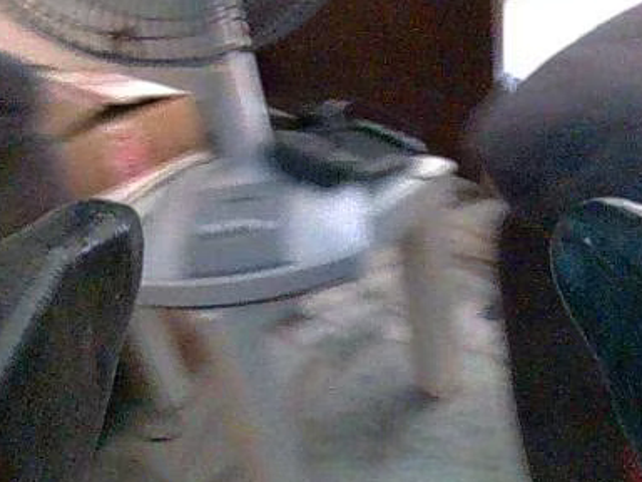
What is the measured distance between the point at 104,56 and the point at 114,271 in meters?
0.502

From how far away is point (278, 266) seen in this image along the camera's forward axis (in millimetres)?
630

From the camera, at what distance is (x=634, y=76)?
377mm

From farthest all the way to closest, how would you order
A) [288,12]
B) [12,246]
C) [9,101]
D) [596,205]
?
[9,101], [288,12], [596,205], [12,246]

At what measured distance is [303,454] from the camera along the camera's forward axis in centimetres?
91.7

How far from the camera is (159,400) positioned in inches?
38.50

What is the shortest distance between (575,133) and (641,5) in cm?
16.5

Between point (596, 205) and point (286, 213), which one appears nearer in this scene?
point (596, 205)

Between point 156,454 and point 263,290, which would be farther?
point 156,454

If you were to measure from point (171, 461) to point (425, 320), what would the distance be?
39.1 centimetres

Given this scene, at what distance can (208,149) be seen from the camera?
988 millimetres

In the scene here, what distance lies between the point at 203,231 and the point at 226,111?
5.52 inches

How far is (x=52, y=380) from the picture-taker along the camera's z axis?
7.0 centimetres

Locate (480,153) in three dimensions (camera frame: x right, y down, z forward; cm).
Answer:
(10.1, -5.6, 43.1)

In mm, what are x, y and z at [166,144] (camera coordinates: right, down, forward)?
(-223, -138, 958)

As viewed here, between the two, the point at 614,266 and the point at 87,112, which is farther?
the point at 87,112

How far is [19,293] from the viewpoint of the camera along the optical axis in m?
0.067

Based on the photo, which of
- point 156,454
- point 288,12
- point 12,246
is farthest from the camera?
point 156,454

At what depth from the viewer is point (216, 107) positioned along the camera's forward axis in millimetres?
718

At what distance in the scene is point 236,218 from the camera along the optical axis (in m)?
0.673

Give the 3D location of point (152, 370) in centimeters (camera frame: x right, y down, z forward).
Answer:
(-23.4, 17.8, 94.8)

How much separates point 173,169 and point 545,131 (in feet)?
2.039

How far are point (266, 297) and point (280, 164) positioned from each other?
0.540 feet
